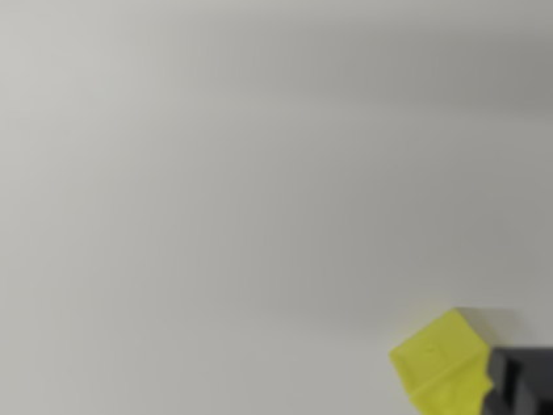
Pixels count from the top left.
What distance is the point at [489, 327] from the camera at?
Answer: Around 45.0cm.
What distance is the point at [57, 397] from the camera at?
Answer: Around 44.3cm.
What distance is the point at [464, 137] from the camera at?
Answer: Around 41.6cm.
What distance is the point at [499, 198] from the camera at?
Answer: Around 42.7cm.
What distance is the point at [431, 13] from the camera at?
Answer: Around 39.5cm.
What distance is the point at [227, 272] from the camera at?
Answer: Around 42.8cm.
